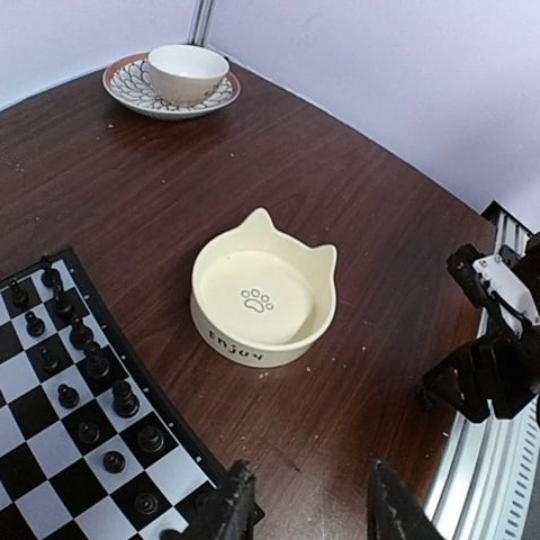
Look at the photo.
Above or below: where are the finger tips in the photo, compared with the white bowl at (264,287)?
below
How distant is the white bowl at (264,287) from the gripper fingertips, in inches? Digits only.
10.5
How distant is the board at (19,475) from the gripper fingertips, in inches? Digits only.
9.0
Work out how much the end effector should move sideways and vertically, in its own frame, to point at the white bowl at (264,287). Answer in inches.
left by 1.7, down by 2.5
